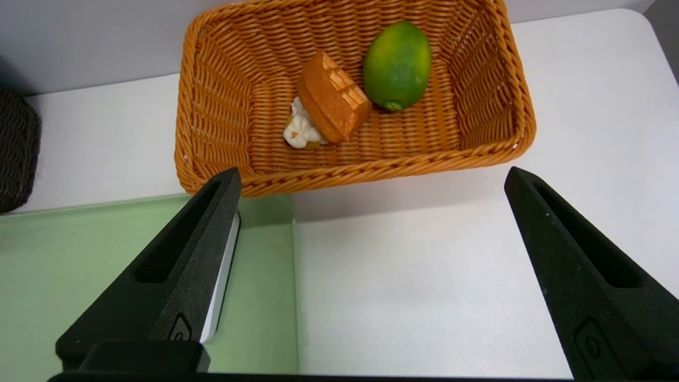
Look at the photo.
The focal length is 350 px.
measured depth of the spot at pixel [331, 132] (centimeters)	29.6
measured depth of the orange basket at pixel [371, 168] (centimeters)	26.7
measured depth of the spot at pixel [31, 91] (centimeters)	43.4
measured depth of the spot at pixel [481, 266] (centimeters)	32.1
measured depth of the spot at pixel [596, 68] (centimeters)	37.1
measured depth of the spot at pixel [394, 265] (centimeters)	33.0
